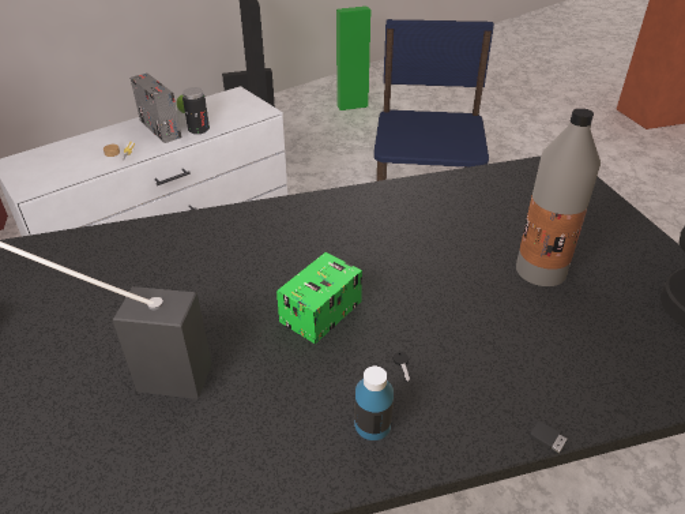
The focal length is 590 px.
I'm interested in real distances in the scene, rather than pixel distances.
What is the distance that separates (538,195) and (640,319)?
0.265 meters

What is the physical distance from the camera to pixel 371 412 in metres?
0.769

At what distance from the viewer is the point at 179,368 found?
816mm

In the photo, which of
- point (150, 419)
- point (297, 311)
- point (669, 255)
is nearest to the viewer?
point (150, 419)

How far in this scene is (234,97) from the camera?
2.080 meters

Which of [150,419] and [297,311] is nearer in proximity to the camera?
[150,419]

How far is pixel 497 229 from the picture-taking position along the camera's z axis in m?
1.174

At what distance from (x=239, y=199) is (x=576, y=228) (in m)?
1.317

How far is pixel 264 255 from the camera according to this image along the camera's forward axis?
1.111m

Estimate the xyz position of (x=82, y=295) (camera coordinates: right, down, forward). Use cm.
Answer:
(-46.2, 6.8, 102.7)

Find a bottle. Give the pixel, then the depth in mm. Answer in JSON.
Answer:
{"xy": [373, 404], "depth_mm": 761}

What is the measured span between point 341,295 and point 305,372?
135 millimetres

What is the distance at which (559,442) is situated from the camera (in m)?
0.801

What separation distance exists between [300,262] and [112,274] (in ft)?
1.141

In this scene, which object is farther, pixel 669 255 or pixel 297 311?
pixel 669 255

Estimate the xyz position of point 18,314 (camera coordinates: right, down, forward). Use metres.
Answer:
(-0.557, 0.098, 0.990)

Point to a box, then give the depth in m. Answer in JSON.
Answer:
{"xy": [319, 296], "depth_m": 0.920}

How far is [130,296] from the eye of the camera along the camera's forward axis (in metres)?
0.763

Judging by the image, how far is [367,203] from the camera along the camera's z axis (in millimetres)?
1245
